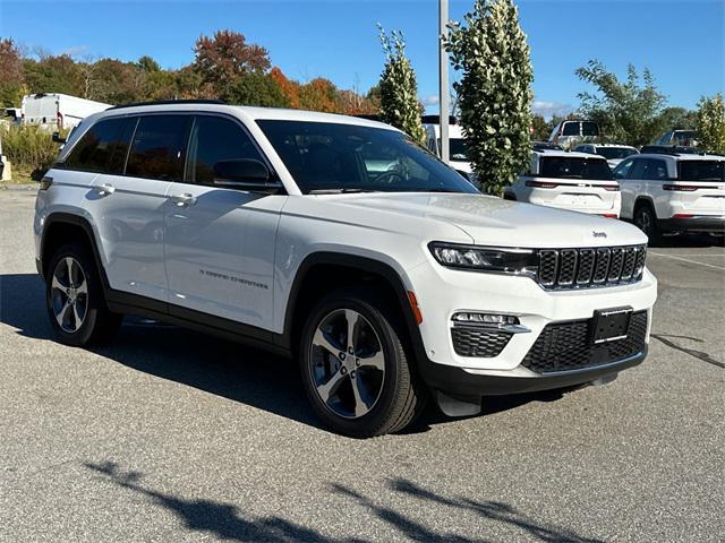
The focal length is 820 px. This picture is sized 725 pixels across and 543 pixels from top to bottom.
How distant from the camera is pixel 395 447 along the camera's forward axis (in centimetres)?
436

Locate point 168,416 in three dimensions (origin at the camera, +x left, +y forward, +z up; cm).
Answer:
(114, 479, -85)

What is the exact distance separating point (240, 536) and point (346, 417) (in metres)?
1.26

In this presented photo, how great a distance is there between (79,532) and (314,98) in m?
63.9

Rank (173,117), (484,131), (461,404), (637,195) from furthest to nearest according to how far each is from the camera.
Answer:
1. (637,195)
2. (484,131)
3. (173,117)
4. (461,404)

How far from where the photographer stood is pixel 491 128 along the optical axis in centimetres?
1137

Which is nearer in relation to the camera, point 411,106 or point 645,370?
point 645,370

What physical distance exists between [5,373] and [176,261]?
1.46m

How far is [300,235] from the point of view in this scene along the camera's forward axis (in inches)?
181

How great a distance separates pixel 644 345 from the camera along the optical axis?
4.77 meters

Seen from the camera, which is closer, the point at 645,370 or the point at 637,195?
the point at 645,370

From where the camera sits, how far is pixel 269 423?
4699 mm

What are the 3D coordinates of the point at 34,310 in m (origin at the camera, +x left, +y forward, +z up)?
(3.13, 7.81, -0.37)

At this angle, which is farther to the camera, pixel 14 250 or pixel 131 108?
pixel 14 250

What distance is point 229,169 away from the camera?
4793mm

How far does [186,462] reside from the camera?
409 centimetres

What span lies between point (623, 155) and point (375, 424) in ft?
77.3

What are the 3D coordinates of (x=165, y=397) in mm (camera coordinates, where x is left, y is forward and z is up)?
(1245, 5176, -800)

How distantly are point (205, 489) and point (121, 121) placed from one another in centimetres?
353

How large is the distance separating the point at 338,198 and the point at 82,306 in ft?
8.77

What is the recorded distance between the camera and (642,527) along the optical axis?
3477 mm

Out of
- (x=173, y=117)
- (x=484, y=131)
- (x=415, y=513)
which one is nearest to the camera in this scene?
(x=415, y=513)

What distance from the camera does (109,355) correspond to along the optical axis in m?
6.22
